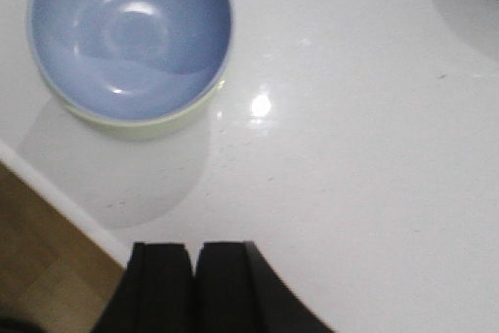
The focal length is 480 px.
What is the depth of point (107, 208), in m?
0.34
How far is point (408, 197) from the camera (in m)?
0.34
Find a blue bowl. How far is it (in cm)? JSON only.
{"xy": [131, 11], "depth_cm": 37.0}
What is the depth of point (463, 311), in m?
0.31
